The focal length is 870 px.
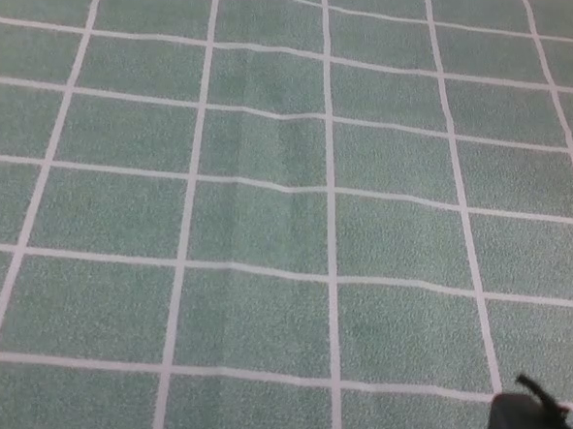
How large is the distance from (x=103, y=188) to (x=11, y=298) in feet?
0.189

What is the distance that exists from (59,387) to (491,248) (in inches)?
6.38

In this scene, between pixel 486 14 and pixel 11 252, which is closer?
pixel 11 252

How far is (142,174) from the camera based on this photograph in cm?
31.3

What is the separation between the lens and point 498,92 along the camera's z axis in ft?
1.300

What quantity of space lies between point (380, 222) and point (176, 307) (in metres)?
0.087

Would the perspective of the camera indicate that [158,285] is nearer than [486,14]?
Yes

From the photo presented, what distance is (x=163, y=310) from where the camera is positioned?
10.68 inches

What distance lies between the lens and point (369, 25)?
0.420 meters

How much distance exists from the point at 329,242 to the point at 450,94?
0.119 metres

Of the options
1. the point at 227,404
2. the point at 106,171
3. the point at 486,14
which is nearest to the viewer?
the point at 227,404

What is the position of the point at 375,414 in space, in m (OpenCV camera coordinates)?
(0.026, 0.060, 0.258)

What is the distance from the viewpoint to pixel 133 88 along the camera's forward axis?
34.8 centimetres

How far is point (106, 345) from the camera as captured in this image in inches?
10.14

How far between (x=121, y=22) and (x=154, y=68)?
3.4cm

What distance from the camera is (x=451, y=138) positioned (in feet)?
1.197

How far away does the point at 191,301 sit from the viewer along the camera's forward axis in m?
0.276

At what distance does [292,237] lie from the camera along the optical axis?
30.5 cm

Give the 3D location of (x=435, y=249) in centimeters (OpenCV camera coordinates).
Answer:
(5.4, 1.3, 31.5)

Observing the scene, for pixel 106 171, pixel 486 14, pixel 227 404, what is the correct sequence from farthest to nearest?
1. pixel 486 14
2. pixel 106 171
3. pixel 227 404

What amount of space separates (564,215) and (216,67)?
15.4 cm

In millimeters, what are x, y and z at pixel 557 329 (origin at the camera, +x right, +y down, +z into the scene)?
(92, 39, 297)
